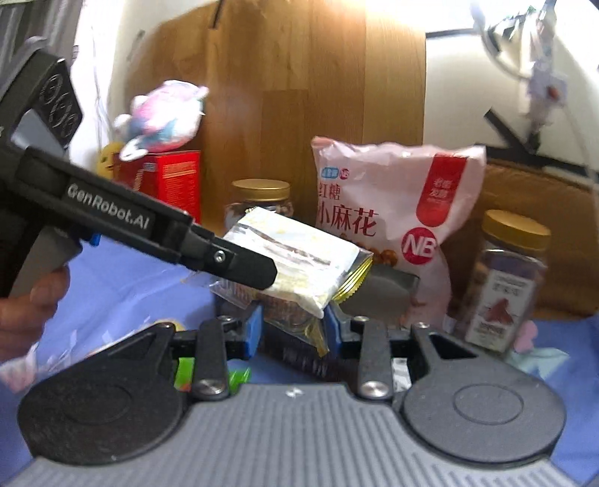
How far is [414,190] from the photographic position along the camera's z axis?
0.310 meters

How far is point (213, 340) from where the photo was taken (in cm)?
8.0

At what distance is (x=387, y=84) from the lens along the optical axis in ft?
1.099

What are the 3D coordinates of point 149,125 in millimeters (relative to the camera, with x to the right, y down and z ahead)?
(-241, -194, 398)

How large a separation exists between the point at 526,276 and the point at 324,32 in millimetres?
431

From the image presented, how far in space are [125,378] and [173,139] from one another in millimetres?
487

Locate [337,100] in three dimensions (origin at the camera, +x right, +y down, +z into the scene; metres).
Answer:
(0.067, -0.209, 0.377)

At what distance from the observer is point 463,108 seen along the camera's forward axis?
299 mm

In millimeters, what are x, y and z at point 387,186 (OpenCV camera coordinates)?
(115, -66, 322)

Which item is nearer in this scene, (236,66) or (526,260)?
(526,260)

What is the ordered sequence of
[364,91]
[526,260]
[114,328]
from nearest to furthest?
[526,260] < [114,328] < [364,91]

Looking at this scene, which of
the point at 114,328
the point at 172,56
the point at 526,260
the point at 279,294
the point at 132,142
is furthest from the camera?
the point at 172,56

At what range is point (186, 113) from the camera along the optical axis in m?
0.446

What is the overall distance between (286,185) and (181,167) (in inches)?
8.19

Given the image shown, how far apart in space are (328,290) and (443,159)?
0.250 meters

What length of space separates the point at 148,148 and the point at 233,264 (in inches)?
16.72

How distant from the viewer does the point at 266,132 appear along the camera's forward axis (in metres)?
0.455

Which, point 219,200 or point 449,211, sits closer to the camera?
point 449,211

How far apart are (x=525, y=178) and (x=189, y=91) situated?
0.568 metres

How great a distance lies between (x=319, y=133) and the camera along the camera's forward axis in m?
0.409

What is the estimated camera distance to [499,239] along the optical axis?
24.2cm

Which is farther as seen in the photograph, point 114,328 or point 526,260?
point 114,328

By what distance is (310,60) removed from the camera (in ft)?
1.218
